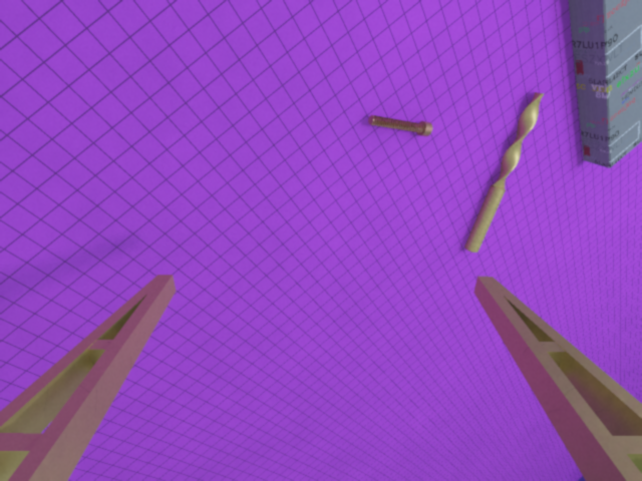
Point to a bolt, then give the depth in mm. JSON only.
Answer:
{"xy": [402, 124], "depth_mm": 228}

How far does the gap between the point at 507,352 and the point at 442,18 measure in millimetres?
381

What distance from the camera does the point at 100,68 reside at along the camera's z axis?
161mm

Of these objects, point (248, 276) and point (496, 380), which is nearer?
point (248, 276)

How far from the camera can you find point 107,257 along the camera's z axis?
7.87 inches

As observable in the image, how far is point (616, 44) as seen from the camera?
0.246 m

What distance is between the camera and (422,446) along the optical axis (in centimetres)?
47.2

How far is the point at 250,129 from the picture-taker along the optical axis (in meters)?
0.199

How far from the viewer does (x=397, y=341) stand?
344 millimetres

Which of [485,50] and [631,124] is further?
[631,124]

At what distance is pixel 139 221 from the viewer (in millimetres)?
198

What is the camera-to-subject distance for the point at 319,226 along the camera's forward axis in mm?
247

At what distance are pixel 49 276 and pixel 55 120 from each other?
80mm

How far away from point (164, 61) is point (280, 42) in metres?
0.056

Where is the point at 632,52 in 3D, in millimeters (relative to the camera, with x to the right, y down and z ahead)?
(214, -129, 255)

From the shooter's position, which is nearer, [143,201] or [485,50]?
[143,201]

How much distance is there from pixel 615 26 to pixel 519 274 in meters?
0.219

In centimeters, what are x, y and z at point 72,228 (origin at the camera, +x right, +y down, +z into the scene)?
(-12.4, -0.6, 18.6)
